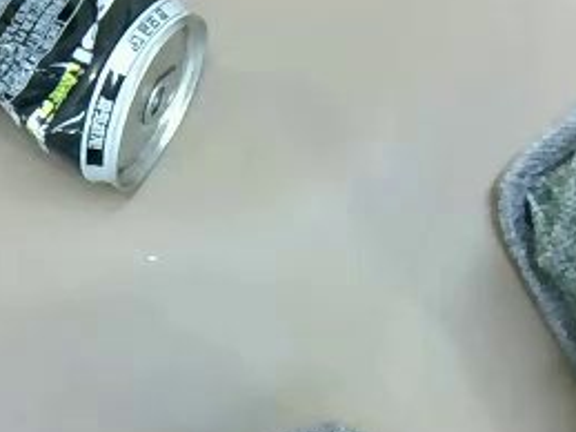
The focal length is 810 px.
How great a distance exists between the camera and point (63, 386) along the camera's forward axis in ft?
0.771

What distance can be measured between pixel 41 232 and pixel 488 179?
0.142 metres

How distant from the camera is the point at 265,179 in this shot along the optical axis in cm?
24.9

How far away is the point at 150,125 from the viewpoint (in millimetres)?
222

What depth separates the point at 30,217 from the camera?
0.803 feet

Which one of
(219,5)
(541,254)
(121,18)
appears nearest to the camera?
(121,18)

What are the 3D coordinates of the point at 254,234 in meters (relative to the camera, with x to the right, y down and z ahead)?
(-0.010, 0.006, 0.246)

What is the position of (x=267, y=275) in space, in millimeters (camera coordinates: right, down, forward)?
(-6, 18, 244)

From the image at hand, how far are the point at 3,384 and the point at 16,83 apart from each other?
0.307ft

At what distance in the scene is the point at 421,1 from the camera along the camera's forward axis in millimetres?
263

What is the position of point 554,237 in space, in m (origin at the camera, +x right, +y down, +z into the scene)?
(0.076, 0.005, 0.221)

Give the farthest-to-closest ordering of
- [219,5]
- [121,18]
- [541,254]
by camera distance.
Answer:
[219,5] > [541,254] > [121,18]

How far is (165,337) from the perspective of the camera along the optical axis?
0.239 metres

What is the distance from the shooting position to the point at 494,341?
24.2 cm

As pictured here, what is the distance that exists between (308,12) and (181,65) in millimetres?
56

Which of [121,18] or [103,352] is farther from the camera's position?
[103,352]

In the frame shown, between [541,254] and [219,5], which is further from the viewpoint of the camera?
[219,5]

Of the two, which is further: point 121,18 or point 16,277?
point 16,277

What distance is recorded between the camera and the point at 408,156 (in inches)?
9.93

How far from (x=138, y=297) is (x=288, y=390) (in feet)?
0.175

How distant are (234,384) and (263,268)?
0.036 m

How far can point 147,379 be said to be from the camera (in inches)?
9.31

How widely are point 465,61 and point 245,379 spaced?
124 mm
